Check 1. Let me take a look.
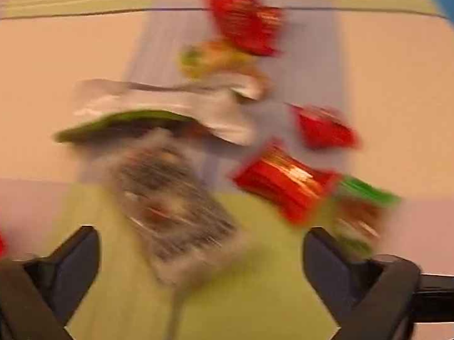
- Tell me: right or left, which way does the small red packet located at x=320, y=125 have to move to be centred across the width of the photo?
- Left
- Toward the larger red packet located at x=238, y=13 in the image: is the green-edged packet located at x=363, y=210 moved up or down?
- Up
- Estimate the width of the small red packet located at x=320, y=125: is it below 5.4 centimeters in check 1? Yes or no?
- Yes
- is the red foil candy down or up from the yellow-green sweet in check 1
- Down
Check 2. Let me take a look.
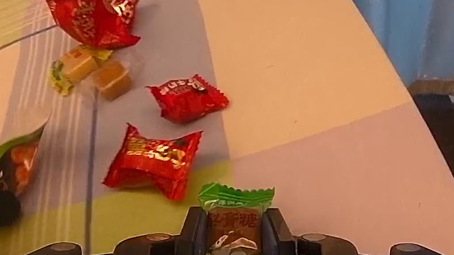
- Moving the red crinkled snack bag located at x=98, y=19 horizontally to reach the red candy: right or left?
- Right
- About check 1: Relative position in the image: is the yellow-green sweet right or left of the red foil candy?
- Left
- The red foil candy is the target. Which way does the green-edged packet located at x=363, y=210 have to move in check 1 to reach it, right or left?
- Left
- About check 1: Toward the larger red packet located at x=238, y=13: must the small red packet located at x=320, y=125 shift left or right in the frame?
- Left
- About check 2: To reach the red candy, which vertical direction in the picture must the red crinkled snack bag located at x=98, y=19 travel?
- Down
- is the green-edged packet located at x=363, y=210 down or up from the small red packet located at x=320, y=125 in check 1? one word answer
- Down
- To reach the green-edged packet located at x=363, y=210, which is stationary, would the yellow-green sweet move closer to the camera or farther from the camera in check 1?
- Closer
